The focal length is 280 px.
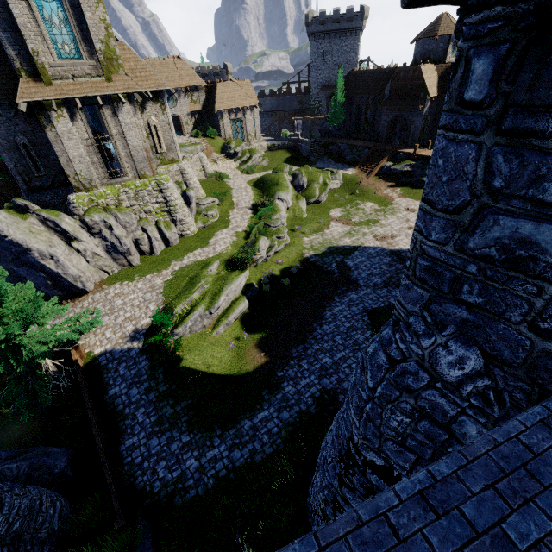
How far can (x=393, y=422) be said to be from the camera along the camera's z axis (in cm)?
446

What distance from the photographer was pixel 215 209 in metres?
26.7

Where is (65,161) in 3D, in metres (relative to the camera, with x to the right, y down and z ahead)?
(-14.22, -7.71, 18.61)

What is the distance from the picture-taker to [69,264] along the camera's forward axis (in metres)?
18.2

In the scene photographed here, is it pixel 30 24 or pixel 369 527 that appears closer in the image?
pixel 369 527

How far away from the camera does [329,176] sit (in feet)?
118

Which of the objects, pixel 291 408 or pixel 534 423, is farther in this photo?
pixel 291 408

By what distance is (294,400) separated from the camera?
14086 millimetres

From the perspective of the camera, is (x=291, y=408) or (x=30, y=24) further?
(x=30, y=24)

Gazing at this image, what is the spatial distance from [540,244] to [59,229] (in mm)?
23444

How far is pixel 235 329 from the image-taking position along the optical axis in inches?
705

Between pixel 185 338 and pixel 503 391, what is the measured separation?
15.2m

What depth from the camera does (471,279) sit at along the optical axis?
3271 mm

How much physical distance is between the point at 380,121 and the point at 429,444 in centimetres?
4508

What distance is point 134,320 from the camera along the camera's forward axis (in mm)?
17000

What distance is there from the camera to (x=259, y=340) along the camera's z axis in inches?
689

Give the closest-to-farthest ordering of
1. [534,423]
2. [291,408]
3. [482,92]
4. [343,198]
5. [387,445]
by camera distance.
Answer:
[482,92], [534,423], [387,445], [291,408], [343,198]

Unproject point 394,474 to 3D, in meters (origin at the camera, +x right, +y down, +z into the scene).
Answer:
(2.15, 3.60, 4.99)

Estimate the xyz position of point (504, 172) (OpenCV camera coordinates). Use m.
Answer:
(2.18, -0.98, 2.63)

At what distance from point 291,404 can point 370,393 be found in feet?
33.8

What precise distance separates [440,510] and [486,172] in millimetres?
3062

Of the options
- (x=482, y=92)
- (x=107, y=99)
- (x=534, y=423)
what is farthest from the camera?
(x=107, y=99)

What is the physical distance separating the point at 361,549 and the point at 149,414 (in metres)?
14.2
